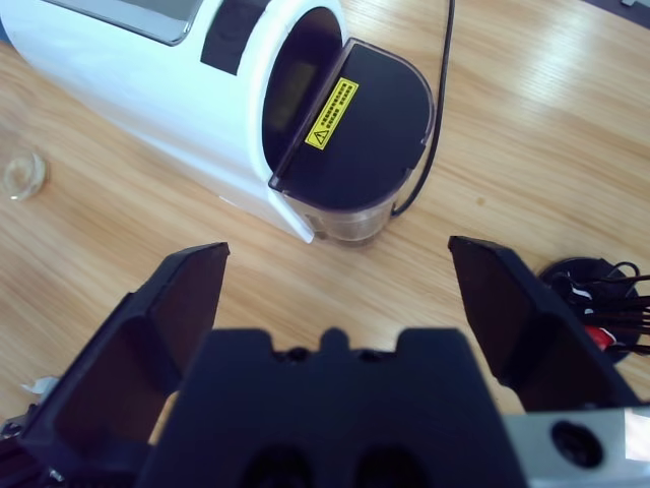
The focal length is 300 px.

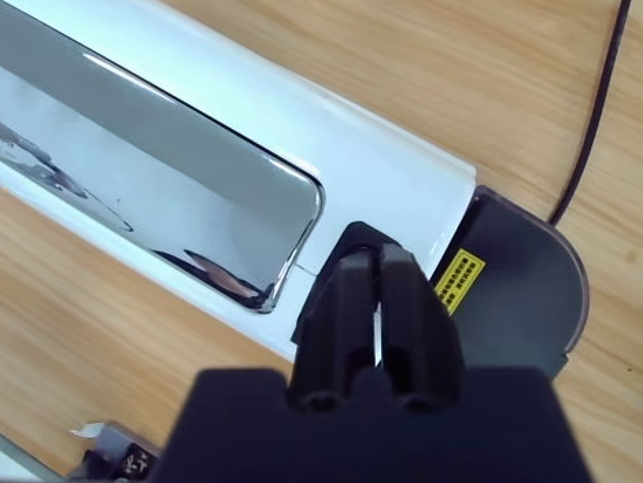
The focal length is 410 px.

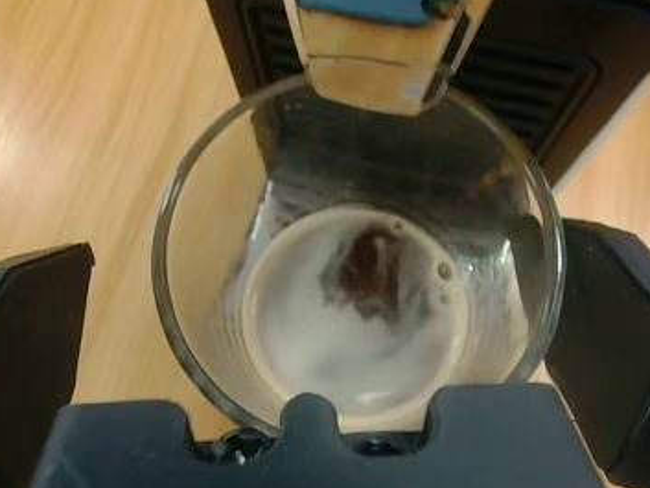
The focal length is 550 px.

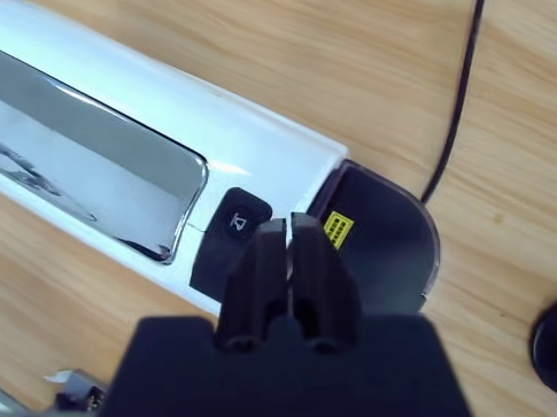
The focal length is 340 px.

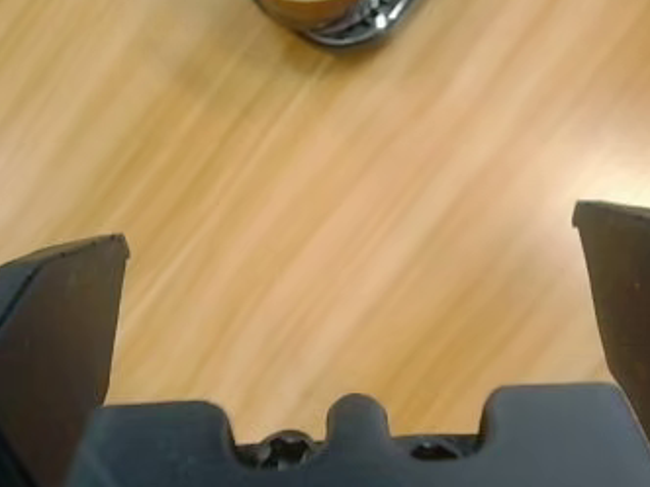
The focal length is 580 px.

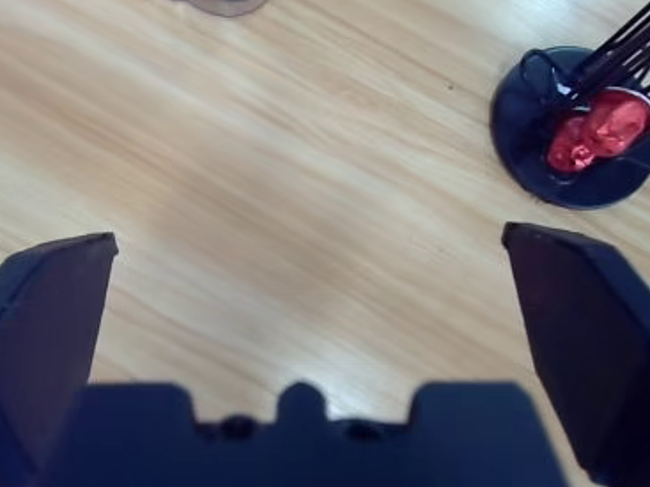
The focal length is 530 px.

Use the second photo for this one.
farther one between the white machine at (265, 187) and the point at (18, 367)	The point at (18, 367).
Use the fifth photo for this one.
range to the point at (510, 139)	275mm.
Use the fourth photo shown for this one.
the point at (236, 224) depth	130mm.
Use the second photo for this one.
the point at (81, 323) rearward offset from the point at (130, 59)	300mm.
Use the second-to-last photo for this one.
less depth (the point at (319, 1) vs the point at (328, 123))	The point at (319, 1).
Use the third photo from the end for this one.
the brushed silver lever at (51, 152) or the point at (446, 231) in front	The brushed silver lever at (51, 152).
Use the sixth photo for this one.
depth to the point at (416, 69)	353mm.
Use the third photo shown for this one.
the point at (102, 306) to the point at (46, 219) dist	45mm.
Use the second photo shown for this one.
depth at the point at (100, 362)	437mm.
